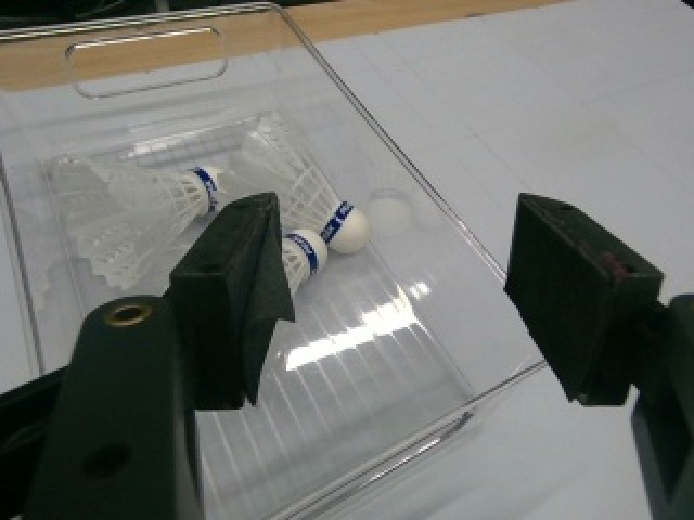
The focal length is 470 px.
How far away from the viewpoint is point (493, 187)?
320mm

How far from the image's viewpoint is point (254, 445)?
20.4 centimetres

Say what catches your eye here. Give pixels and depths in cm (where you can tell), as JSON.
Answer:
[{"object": "clear bin", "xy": [478, 269]}, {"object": "shuttlecocks", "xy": [293, 232], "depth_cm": 24.3}]

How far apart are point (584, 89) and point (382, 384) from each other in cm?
34.3

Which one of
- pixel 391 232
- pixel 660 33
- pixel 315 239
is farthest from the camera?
pixel 660 33

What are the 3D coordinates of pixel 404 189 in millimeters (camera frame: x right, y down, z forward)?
(28, -34, 228)

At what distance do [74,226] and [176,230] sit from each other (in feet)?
0.17

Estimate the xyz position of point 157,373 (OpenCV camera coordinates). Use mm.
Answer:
(-25, 15, 64)

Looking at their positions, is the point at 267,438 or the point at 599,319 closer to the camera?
the point at 599,319

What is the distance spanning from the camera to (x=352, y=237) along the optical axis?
0.25 meters

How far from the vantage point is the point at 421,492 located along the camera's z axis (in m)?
0.20

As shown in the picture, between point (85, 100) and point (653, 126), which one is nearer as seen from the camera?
point (85, 100)

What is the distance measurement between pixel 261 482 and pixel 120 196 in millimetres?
137

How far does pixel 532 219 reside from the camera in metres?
0.10

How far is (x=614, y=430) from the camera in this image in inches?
8.80

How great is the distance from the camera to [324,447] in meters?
0.21

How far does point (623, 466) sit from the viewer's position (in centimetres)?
21.3

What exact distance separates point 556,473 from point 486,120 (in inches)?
10.29
